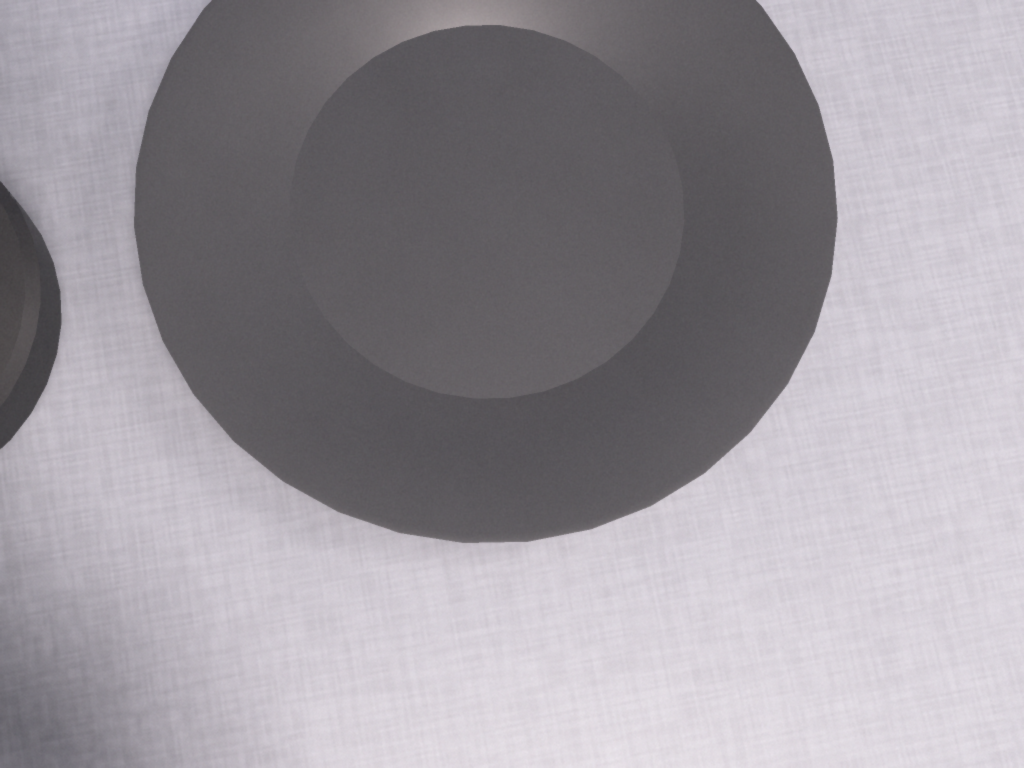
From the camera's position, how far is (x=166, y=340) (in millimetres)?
513

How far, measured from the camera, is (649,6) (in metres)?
0.55

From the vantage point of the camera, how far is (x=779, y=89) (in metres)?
0.54

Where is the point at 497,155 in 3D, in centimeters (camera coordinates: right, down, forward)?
(-0.5, -8.3, 54.7)

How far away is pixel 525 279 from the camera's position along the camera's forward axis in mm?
537

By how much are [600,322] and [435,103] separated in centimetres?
10.1

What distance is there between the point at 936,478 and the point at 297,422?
8.79 inches

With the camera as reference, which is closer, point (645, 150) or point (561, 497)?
point (561, 497)

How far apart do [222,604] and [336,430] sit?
0.07 meters

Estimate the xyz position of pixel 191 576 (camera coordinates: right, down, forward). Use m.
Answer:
(-0.109, 0.065, 0.513)

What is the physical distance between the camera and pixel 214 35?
54.1 centimetres

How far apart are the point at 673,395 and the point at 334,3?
189mm

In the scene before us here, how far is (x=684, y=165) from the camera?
548 millimetres

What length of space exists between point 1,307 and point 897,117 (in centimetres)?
32.6

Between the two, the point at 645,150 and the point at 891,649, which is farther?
the point at 645,150

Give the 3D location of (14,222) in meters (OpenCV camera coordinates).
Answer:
(-0.166, -0.054, 0.504)

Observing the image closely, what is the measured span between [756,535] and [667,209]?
121 millimetres

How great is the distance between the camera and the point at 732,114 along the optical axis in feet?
1.79

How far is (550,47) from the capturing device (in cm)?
55.8

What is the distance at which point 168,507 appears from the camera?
20.40 inches

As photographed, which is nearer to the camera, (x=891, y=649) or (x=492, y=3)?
(x=891, y=649)
